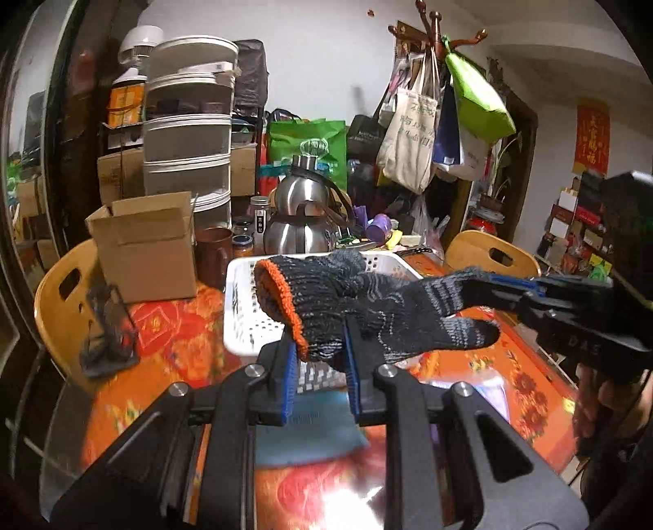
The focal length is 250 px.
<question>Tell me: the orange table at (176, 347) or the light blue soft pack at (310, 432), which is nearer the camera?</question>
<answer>the light blue soft pack</answer>
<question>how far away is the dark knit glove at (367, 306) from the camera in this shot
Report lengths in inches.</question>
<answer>5.6 inches</answer>
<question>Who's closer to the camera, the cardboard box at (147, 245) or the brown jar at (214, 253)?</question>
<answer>the cardboard box</answer>
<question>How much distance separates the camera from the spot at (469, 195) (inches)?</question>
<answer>83.4 inches</answer>
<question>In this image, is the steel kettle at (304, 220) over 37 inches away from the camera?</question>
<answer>no</answer>
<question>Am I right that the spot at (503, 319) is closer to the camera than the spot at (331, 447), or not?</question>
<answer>no</answer>
